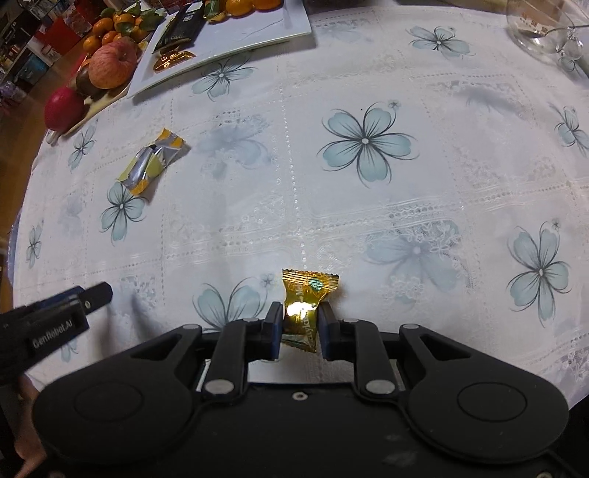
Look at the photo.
[request] Please compare the spot at (211, 263) and the spot at (488, 239) and say which is nearer to the camera.
[reply] The spot at (488, 239)
[request] What's the camera depth reading for the spot at (134, 95) (centimetres)?
[reply] Approx. 27.2 cm
[request] If I drew a straight line from the spot at (211, 263) to the spot at (134, 95), how long would it be (centimetres)?
[reply] Approx. 26.2 cm
[request] Determine the distance from the spot at (378, 124) to the spot at (251, 349). (Unit: centimetres)
[reply] Approx. 20.2 cm
[request] How far back from the lens is the spot at (378, 124) (centimetres)?
[reply] Approx. 21.4 cm
[request] At what distance from the camera does the spot at (425, 225) appear (centimetres)?
[reply] Approx. 18.6 cm
